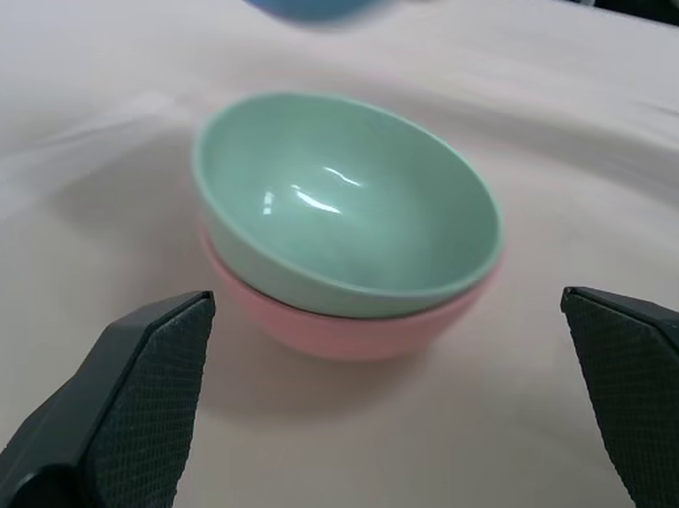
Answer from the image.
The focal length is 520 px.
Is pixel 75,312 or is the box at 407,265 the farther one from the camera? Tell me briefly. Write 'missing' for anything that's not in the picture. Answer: missing
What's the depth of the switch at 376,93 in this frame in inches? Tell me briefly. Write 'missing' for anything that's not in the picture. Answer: missing
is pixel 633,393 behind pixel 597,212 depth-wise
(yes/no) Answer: no
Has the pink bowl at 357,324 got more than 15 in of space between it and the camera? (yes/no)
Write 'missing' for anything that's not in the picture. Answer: no
